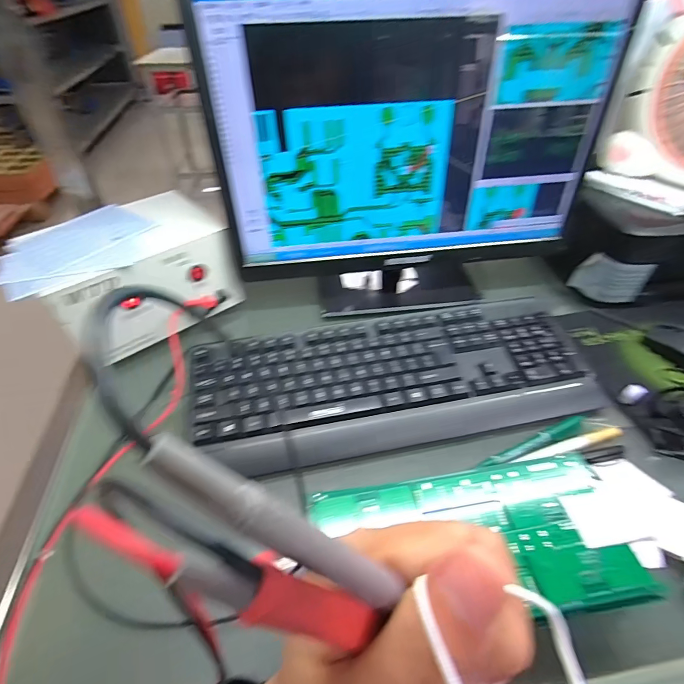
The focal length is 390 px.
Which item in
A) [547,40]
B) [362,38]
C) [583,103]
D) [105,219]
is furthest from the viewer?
[362,38]

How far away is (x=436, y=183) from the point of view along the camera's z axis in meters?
0.457

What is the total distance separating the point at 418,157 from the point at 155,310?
13.90 inches

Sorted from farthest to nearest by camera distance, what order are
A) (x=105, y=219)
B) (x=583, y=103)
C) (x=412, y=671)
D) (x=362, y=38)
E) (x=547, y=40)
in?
(x=362, y=38)
(x=105, y=219)
(x=583, y=103)
(x=547, y=40)
(x=412, y=671)

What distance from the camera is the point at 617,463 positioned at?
381mm

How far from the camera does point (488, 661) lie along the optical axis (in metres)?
0.108

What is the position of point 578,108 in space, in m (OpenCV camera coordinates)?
(0.259, -0.256, 0.426)

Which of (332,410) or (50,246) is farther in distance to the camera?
(50,246)

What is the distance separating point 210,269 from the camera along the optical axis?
1.588 feet

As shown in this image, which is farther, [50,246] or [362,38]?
[362,38]

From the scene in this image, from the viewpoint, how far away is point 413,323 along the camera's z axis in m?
0.466

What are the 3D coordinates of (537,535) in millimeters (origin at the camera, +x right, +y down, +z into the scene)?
(142, 140, 282)

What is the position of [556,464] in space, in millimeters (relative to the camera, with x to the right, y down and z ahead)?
(176, 100, 319)

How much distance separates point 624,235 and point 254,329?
0.479 metres

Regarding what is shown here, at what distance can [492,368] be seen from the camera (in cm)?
43.3

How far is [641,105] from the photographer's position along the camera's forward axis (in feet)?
1.677

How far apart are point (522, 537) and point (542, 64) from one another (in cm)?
44.2

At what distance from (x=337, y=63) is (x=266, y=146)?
0.601m

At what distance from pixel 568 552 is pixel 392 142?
0.408m

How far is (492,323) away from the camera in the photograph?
1.550 feet

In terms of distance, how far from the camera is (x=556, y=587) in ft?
0.850

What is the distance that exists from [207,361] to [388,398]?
0.662 ft

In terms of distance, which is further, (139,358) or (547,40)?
(139,358)
